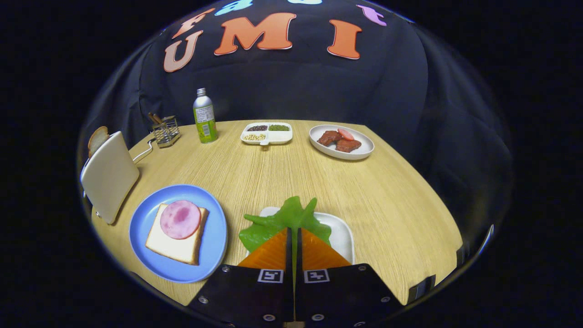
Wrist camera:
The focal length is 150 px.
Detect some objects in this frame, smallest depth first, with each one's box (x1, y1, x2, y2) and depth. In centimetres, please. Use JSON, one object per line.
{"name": "pink ham slice", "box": [160, 200, 201, 240], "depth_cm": 16.4}
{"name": "green silver bottle", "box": [193, 88, 218, 144], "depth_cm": 34.5}
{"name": "brown meat piece", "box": [336, 138, 362, 153], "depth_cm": 42.0}
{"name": "brown meat piece", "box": [317, 130, 342, 146], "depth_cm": 43.5}
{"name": "white divided tray", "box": [240, 122, 293, 145], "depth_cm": 44.5}

